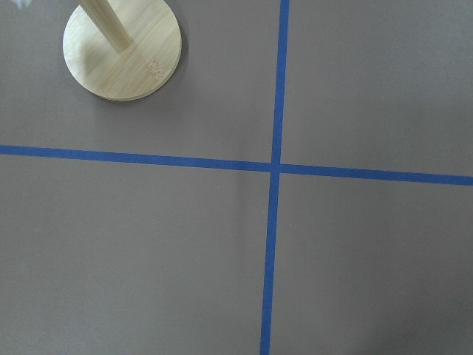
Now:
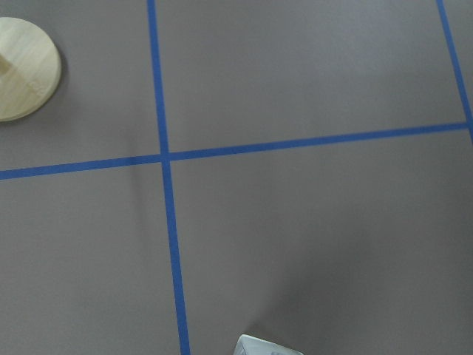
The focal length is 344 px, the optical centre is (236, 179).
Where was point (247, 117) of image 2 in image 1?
[373, 137]
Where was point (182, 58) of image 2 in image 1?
[313, 57]
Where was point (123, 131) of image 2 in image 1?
[235, 131]
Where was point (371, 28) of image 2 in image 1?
out of view
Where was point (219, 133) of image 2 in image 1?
[339, 151]
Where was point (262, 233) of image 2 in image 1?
[367, 271]
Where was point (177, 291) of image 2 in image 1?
[265, 312]
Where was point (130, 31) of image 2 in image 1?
[260, 18]
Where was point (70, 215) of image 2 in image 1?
[170, 212]
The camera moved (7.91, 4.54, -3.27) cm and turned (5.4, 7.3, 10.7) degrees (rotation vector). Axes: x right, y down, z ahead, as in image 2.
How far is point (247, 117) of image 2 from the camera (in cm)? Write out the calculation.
Same point in image 1: (373, 137)
Lens distortion: small
With the camera's turn undone = (373, 137) rotated by (-5.4, -7.3, -10.7) degrees = (317, 151)
Disparity in x = 317 - 247 = 70 px
Pixels from centre = 317 - 236 = 81 px
Depth = (focal length * move right - pixels from centre * move ahead) / disparity = (344 * 7.91 - 81 * (-3.27)) / 70 = (2721.04 - (-264.87)) / 70 = 2985.91 / 70 = 42.7 cm
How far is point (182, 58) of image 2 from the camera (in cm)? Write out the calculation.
Same point in image 1: (313, 57)
Lens distortion: small
With the camera's turn undone = (313, 57) rotated by (-5.4, -7.3, -10.7) degrees = (247, 86)
Disparity in x = 247 - 182 = 65 px
Pixels from centre = 247 - 236 = 11 px
Depth = (focal length * move right - pixels from centre * move ahead) / disparity = (344 * 7.91 - 11 * (-3.27)) / 65 = (2721.04 - (-35.97)) / 65 = 2757.01 / 65 = 42.4 cm
